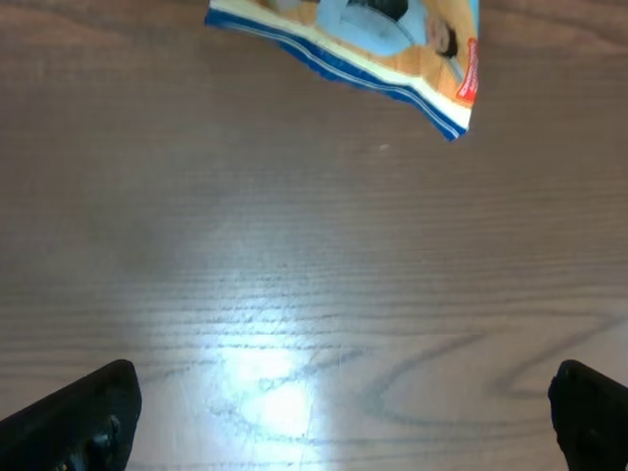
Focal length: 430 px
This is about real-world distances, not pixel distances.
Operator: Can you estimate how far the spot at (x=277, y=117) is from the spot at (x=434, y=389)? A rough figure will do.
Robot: 21 centimetres
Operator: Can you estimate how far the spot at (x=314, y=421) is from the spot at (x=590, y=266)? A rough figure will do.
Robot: 22 centimetres
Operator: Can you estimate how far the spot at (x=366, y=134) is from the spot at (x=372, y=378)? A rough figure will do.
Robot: 16 centimetres
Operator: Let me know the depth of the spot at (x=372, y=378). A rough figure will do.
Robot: 28 centimetres
